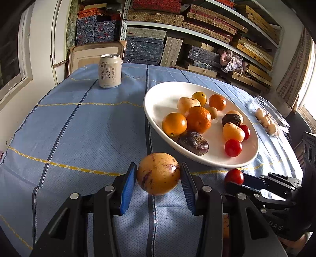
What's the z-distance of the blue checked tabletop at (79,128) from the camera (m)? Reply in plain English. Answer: The camera is separated from the blue checked tabletop at (79,128) by 0.184 m.
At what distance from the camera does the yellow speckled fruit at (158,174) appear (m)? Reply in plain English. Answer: The estimated depth of the yellow speckled fruit at (158,174) from the camera is 0.105 m.
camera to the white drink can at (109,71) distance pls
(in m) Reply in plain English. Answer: The distance between the lens and the white drink can at (109,71) is 0.258 m.
